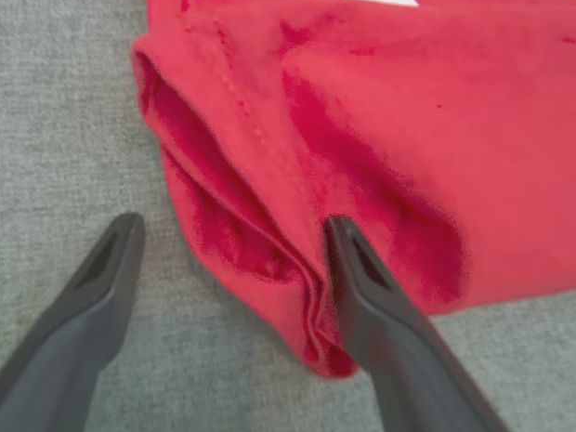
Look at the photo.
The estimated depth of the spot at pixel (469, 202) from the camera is 11 cm.
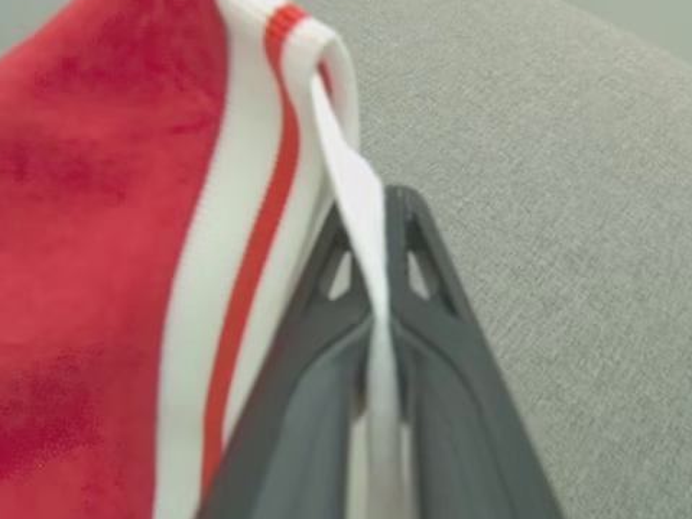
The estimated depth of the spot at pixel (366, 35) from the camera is 42 cm.
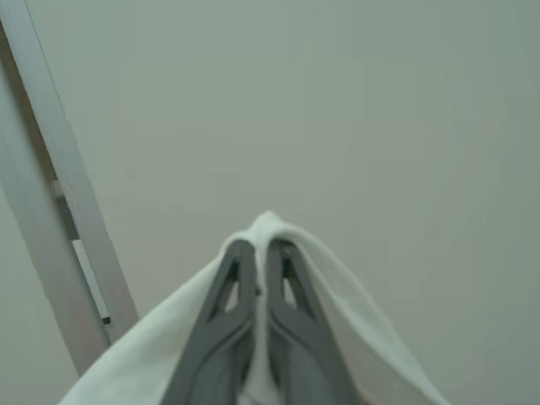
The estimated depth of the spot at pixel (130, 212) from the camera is 45 cm.
